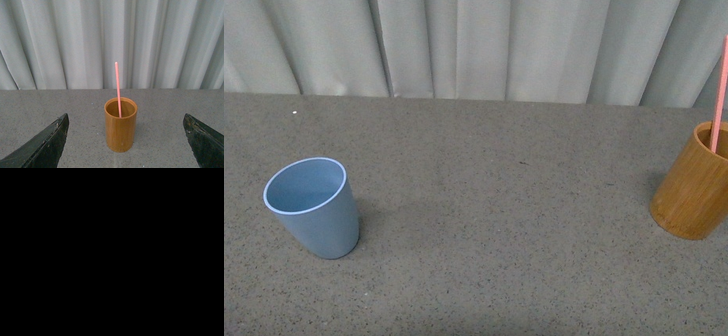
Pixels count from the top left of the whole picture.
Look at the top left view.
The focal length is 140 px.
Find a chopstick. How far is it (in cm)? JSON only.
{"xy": [118, 88], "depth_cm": 37.7}
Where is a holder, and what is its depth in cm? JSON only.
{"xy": [120, 124], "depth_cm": 32.8}
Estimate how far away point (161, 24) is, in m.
0.561
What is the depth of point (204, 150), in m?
0.080
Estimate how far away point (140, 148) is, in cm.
39.5
